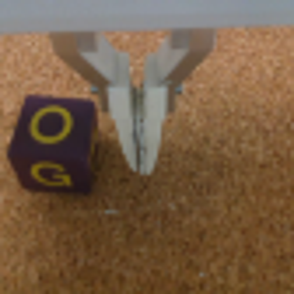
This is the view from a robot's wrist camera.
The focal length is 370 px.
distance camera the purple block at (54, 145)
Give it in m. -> It's 0.172 meters away.
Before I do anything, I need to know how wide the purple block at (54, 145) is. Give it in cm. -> Something like 3.8 centimeters.
